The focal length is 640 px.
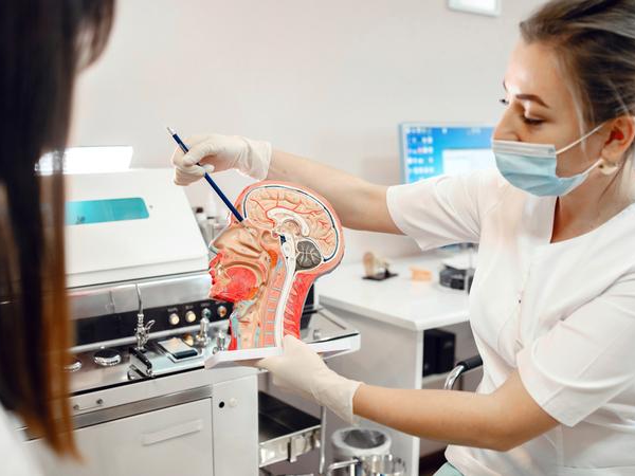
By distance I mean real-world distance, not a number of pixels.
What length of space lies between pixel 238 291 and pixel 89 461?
521mm

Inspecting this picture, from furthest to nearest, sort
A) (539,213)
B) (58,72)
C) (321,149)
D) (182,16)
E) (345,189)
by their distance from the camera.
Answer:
(321,149) → (182,16) → (345,189) → (539,213) → (58,72)

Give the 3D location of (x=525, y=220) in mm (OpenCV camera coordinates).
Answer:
(417, -35, 1275)

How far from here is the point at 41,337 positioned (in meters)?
0.62

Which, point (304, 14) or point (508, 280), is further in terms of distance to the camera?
point (304, 14)

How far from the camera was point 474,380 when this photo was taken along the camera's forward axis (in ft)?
9.98

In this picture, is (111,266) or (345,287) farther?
(345,287)

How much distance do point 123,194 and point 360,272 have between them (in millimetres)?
1065

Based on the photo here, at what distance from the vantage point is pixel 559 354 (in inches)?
40.7

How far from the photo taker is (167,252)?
5.04 ft

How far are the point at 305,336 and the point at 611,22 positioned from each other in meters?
0.94

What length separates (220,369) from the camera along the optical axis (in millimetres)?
1474

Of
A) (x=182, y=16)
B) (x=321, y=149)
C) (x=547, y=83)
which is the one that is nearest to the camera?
(x=547, y=83)

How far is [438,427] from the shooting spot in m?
1.10

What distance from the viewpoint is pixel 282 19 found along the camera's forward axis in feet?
7.42

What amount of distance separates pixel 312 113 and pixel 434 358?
1006mm

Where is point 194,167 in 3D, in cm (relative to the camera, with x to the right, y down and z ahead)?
(-25, -14, 130)

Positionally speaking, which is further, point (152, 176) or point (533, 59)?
point (152, 176)

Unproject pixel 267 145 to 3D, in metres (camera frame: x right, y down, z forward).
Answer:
(-0.11, -0.21, 1.45)

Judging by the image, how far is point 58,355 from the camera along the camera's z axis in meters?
0.63

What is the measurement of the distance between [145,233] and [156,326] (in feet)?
0.73

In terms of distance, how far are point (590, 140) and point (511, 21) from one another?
210cm

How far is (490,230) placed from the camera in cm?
133
